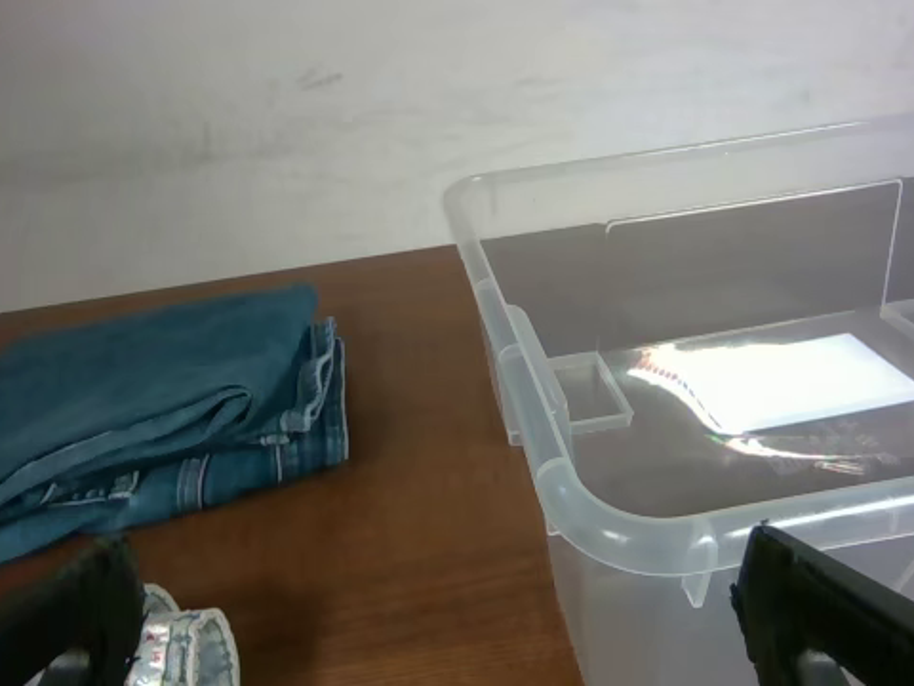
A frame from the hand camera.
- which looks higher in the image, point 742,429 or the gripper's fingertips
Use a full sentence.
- In the image, point 742,429 appears higher than the gripper's fingertips.
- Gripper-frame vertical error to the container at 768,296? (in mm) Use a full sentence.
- The up/down move of the end effector in its own frame that lines it up with the container at 768,296 is 83 mm down.
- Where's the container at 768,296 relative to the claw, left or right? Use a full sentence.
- To reach the container at 768,296, the hand has to go right.
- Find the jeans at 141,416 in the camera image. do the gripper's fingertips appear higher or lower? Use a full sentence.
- The gripper's fingertips are lower in the camera image.
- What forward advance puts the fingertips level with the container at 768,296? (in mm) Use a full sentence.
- The approach depth from the fingertips to the container at 768,296 is about 322 mm.
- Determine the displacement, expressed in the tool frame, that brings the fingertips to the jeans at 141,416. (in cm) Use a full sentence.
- Measured from the fingertips in the gripper's own frame, the jeans at 141,416 lies 16.1 cm left, 10.5 cm down and 20.5 cm forward.
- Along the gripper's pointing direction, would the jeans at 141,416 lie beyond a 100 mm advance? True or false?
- True
